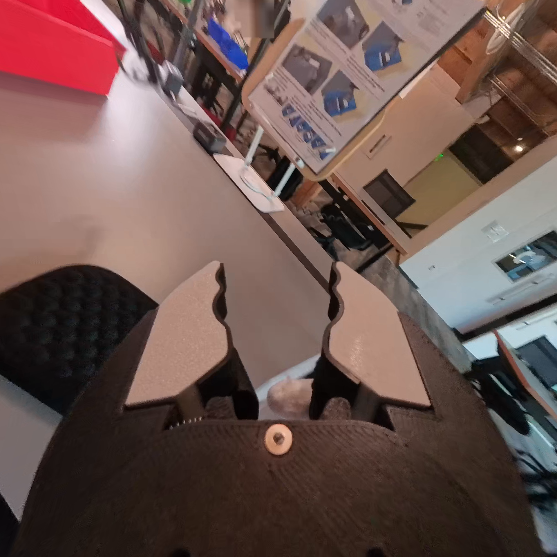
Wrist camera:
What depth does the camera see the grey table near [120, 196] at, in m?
Roughly 0.371 m.
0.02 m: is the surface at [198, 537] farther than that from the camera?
Yes
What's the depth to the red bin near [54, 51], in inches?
15.2 in from the camera.
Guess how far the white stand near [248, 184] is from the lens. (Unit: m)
Its depth is about 0.696 m.
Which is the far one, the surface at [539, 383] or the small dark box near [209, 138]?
That would be the surface at [539, 383].
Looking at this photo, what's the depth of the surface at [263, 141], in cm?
It's roughly 359.7 cm from the lens.
